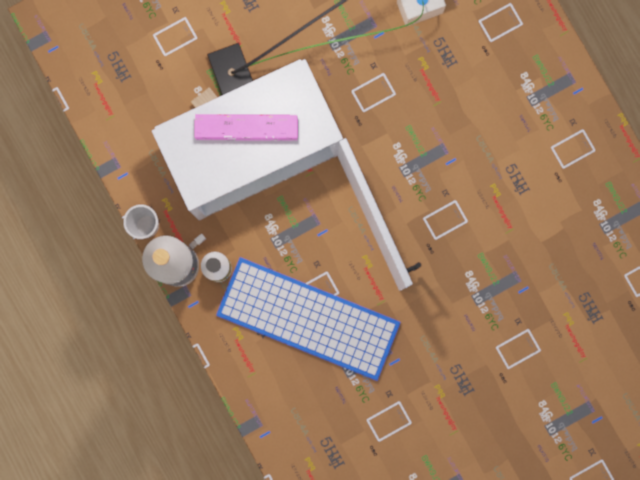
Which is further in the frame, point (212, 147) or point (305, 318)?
point (305, 318)

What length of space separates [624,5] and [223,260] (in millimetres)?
1402

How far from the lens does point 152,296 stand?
11.383ft

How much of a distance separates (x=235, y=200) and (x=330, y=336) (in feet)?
1.125

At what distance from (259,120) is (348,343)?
519 mm

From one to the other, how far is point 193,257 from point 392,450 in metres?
0.572

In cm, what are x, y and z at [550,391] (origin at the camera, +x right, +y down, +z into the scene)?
(47.5, 31.2, 283.5)

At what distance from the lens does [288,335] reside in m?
2.826

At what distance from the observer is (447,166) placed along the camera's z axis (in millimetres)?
2868

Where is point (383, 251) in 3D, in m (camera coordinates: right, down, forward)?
(0.129, 0.023, 2.794)

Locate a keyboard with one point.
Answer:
[308, 318]

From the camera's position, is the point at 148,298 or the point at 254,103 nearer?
the point at 254,103

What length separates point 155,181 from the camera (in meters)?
2.866

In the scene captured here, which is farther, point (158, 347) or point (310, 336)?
point (158, 347)

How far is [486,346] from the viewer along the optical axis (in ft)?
9.321

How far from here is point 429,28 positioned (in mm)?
2888

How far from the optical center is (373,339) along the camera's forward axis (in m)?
2.825

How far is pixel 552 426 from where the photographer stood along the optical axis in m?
2.829
